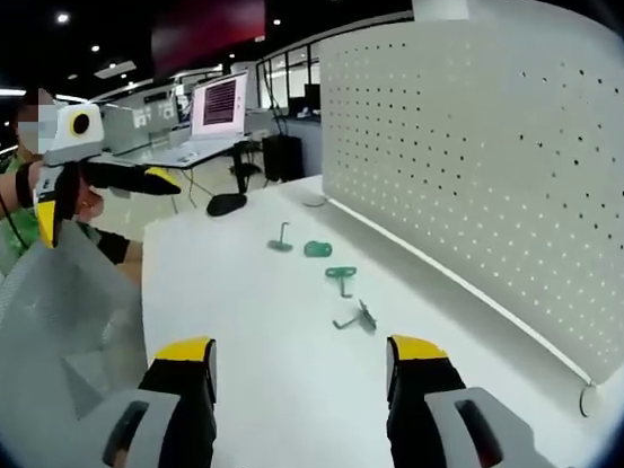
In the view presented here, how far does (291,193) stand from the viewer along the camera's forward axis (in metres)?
0.61

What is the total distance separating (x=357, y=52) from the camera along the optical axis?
0.32 metres

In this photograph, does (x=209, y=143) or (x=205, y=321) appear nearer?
(x=205, y=321)

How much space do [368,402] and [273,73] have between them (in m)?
6.21

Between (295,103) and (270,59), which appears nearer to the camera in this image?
(295,103)

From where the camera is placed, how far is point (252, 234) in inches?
17.59

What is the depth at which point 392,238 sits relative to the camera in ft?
1.38

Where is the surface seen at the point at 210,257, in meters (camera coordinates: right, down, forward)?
(-0.174, 0.042, 0.384)

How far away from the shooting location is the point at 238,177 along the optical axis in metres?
0.94

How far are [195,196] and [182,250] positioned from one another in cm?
257.9

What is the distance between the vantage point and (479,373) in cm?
18.7

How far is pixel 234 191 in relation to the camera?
2743 mm

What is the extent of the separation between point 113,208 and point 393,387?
397.6 centimetres

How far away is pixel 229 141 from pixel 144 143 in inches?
234.75

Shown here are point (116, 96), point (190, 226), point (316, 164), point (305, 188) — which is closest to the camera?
point (190, 226)

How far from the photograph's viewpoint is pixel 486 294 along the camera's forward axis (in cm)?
27.5

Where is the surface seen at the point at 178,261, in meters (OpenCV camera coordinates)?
(-0.235, 0.049, 0.375)
